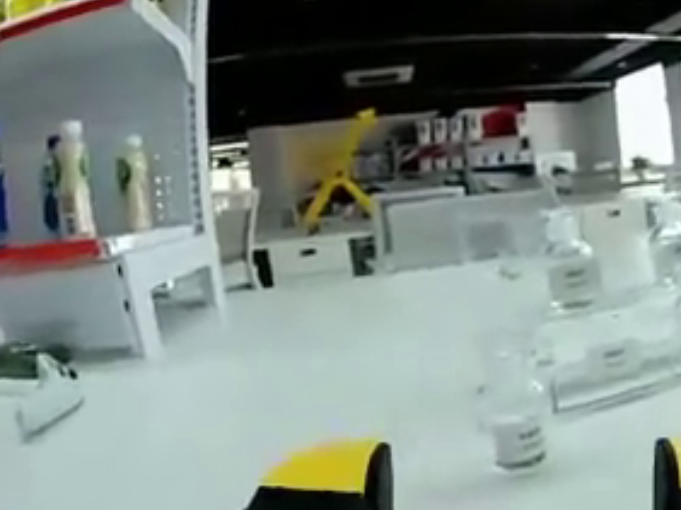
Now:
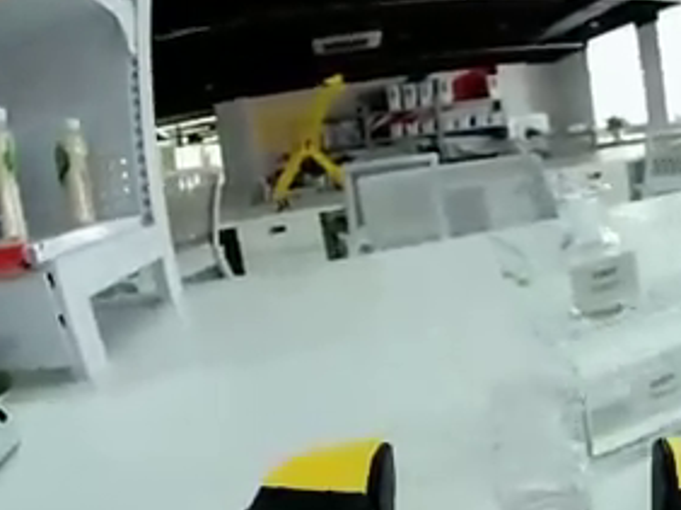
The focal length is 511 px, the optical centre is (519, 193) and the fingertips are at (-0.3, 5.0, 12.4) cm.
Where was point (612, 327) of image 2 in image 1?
[579, 317]
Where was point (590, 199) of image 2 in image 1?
[568, 217]
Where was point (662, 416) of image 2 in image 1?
[617, 385]
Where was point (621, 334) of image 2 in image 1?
[587, 323]
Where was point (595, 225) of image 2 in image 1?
[571, 238]
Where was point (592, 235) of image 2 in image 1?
[569, 245]
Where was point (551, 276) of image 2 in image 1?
[534, 274]
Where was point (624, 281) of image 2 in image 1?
[590, 281]
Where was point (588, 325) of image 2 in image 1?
[560, 313]
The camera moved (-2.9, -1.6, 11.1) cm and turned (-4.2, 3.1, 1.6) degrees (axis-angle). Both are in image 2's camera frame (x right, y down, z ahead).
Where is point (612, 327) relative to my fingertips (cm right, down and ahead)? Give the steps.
Match in image 1: (579, 317)
Lens distortion: small
Without the rotation = (579, 317) rotated by (4.2, -3.1, -1.6) degrees = (553, 276)
Parallax in x = 553 − 612 = -59 px
Pixels from centre = 553 − 519 = 34 px
Depth = (focal length × move right − pixels from centre × move ahead) ÷ parallax = (511 × (-2.9) − 34 × 11.1) ÷ (-59) = (-1481.9 − 377.4) ÷ (-59) = -1859.3 ÷ (-59) = 31.5 cm
Right of the camera ≈ 5.9 cm
Down from the camera ≈ 8.5 cm
From the fingertips = (right, down, depth) − fingertips = (5.9, 8.5, 31.5) − (-0.3, 5.0, 12.4) = (6.2, 3.5, 19.1) cm
Would closing now pinch that exact spot? no
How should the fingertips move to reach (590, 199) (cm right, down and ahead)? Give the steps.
Match in image 1: (568, 217)
Lens distortion: small
Without the rotation = (568, 217) rotated by (4.2, -3.1, -1.6) degrees = (540, 179)
Parallax in x = 540 − 590 = -50 px
Pixels from centre = 540 − 519 = 21 px
Depth = (focal length × move right − pixels from centre × move ahead) ÷ parallax = (511 × (-2.9) − 21 × 11.1) ÷ (-50) = (-1481.9 − 233.1) ÷ (-50) = -1715 ÷ (-50) = 34.3 cm
Right of the camera = (x − centre x) × depth ÷ focal length = (590 − 519) × 34.3 ÷ 511 = 4.8 cm
Down from the camera = (y − centre y) × depth ÷ focal length = (199 − 193) × 34.3 ÷ 511 = 0.4 cm
From the fingertips = (right, down, depth) − fingertips = (4.8, 0.4, 34.3) − (-0.3, 5.0, 12.4) = (5.1, -4.6, 21.9) cm
Would closing now pinch that exact spot? no
